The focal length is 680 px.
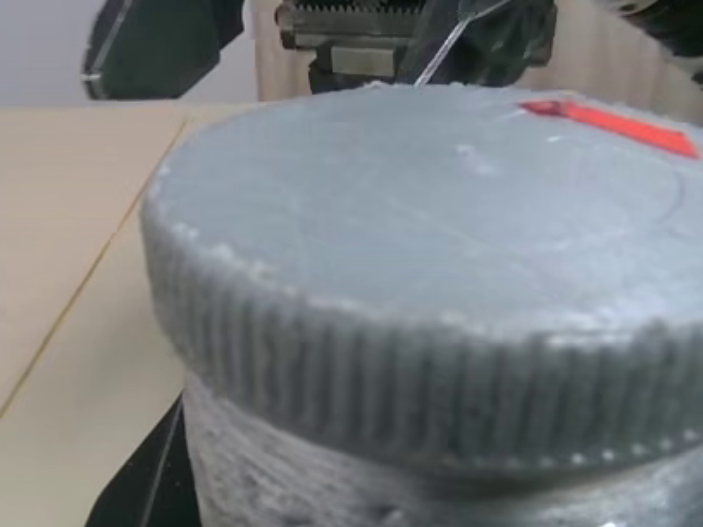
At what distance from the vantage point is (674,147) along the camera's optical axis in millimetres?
64

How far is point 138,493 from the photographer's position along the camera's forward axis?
0.213 ft

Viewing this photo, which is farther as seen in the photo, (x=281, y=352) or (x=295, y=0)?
(x=295, y=0)

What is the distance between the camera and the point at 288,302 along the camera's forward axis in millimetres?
50

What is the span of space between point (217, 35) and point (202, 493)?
0.410 feet

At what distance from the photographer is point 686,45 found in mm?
279

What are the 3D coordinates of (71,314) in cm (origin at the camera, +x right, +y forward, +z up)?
(-16.2, 38.9, -3.0)

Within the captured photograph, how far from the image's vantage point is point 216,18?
0.157 m

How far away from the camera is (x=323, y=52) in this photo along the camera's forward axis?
0.596 ft

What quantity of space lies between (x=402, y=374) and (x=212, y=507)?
0.075ft

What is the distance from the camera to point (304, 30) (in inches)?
7.08

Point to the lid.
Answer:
(485, 255)

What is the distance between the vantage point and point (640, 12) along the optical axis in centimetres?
27.3

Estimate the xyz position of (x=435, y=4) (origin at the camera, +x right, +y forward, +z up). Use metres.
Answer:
(0.014, 0.116, 0.043)

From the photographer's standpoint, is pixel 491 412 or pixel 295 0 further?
pixel 295 0

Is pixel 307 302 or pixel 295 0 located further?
pixel 295 0

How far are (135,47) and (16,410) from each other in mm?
261
